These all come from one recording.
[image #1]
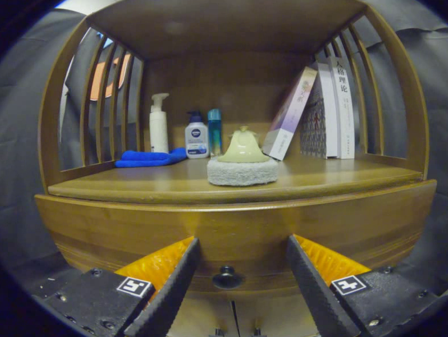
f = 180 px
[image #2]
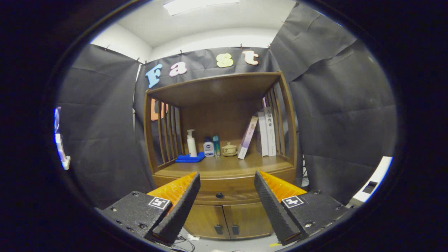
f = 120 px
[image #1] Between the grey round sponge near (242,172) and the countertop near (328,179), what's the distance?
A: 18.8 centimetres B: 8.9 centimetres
B
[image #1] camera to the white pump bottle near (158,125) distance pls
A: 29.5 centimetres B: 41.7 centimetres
B
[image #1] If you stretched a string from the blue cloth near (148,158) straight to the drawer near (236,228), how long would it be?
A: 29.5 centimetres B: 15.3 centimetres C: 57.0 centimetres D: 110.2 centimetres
A
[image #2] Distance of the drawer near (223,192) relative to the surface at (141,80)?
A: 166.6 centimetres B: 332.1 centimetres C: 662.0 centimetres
A
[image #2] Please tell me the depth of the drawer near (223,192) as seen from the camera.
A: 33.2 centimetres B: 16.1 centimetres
A
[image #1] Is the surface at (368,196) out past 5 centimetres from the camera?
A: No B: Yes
B
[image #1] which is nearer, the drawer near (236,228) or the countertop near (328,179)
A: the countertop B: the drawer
B
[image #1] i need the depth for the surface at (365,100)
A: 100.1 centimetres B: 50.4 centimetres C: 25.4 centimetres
C
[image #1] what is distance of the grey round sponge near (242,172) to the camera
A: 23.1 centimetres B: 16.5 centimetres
B
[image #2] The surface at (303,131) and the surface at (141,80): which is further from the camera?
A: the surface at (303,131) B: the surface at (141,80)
B
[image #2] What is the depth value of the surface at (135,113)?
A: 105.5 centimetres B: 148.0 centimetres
A
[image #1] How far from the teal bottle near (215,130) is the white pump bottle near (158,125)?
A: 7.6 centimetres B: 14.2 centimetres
B
